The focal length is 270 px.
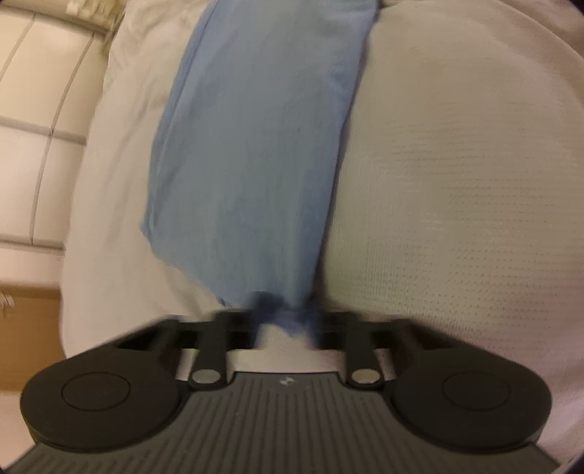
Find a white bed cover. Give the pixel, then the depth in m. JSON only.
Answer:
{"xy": [456, 182], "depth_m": 0.121}

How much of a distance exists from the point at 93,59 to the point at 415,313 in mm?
2202

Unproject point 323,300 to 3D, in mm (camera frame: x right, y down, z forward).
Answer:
(22, 38, 167)

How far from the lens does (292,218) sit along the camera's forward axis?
177 mm

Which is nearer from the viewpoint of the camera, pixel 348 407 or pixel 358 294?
pixel 348 407

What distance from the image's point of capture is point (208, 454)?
0.123 ft

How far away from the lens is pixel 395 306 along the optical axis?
0.453ft

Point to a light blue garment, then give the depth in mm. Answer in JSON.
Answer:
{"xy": [252, 153], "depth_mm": 209}

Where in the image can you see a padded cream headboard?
(33, 109)

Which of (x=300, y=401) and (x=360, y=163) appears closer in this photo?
(x=300, y=401)

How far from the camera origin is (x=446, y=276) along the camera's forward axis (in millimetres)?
122

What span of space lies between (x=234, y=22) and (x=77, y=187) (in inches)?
36.63

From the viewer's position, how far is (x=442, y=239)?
125 millimetres

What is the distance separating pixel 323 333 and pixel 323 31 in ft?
0.71

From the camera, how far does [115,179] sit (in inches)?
18.74

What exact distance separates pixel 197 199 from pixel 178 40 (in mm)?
411

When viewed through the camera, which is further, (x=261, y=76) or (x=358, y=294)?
(x=261, y=76)

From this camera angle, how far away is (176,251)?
0.27 meters

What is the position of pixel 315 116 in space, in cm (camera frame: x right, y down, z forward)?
(1.9, -8.3, 17.3)

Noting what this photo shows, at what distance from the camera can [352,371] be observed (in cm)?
6.3
